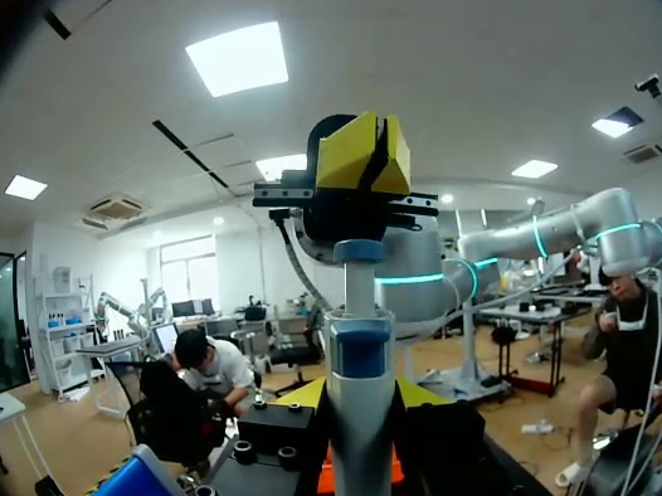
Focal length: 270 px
What's the camera depth reading for the spot at (242, 295) (feet)?
Answer:
Estimated at 17.0 feet.
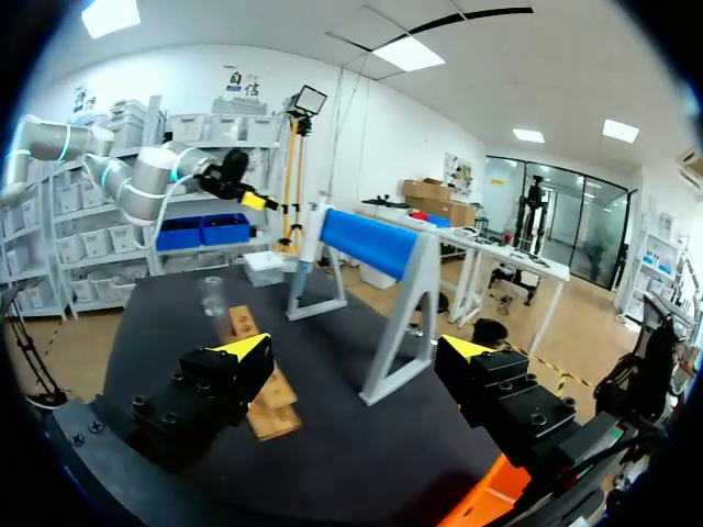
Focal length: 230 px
What's the camera depth reading for the rack at (278, 392) (feet)?
Answer:
Estimated at 0.8 feet.
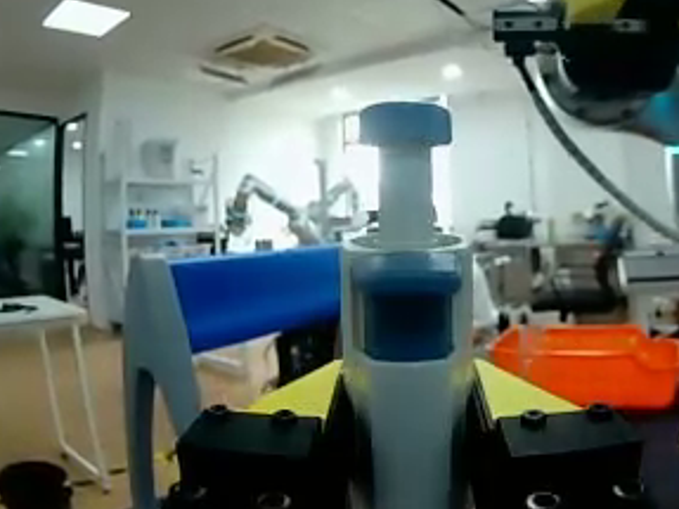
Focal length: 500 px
What's the camera depth reading for the spot at (74, 67) (feet)?
Answer:
Estimated at 14.2 feet.
